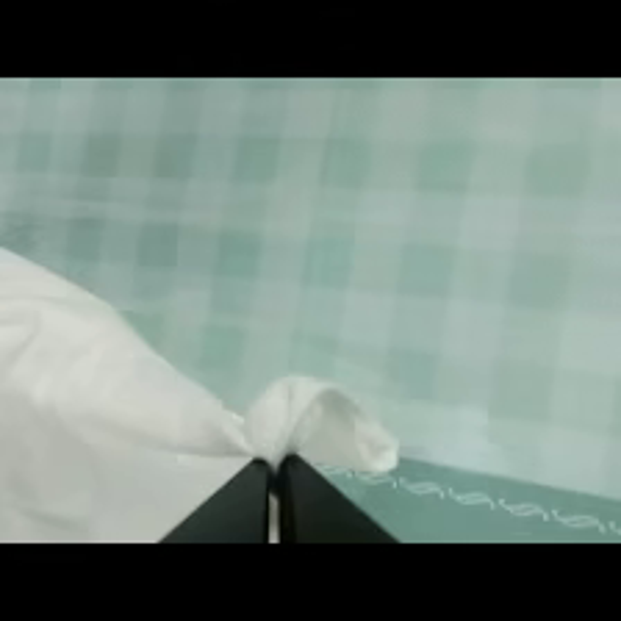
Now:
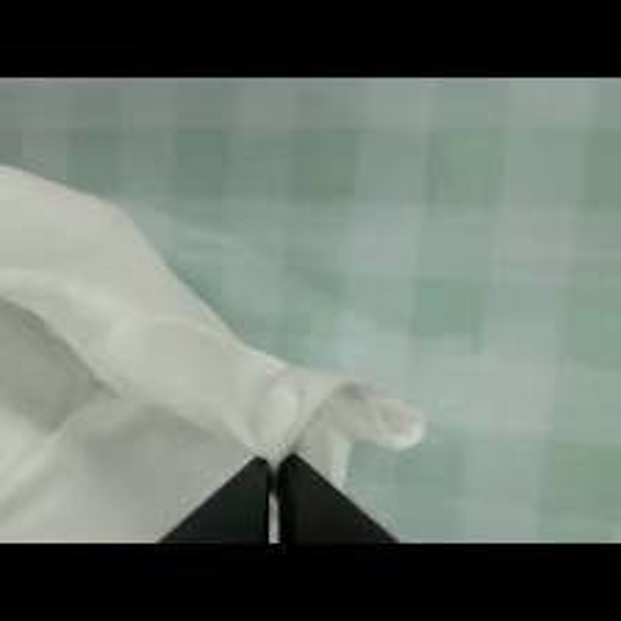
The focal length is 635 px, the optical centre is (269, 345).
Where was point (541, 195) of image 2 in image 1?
out of view
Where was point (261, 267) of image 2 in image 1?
[389, 226]
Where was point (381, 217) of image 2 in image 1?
[490, 189]
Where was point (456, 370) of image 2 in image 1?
[546, 308]
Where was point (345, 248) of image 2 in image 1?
[459, 212]
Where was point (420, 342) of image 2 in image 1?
[517, 286]
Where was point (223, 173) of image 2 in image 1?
[362, 153]
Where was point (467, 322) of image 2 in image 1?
[557, 271]
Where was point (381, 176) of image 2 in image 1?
[492, 157]
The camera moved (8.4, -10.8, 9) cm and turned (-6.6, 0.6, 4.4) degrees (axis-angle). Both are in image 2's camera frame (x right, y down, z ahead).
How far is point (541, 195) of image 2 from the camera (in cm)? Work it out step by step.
In image 1: out of view, so can't triangulate
Depth ≈ 33.7 cm
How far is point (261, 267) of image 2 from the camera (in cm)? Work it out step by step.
In image 1: (389, 226)
Lens distortion: small
Without the rotation = (389, 226) rotated by (6.6, -0.6, -4.4) degrees = (373, 140)
Shift in y = 140 − 267 = -127 px
Pixels from centre = 140 − 345 = -205 px
Depth = (focal length × move down − pixels from centre × move ahead) / shift = (635 × (-10.8) − (-205) × 9) / (-127) = (-6858 − (-1845)) / (-127) = -5013 / (-127) = 39.5 cm
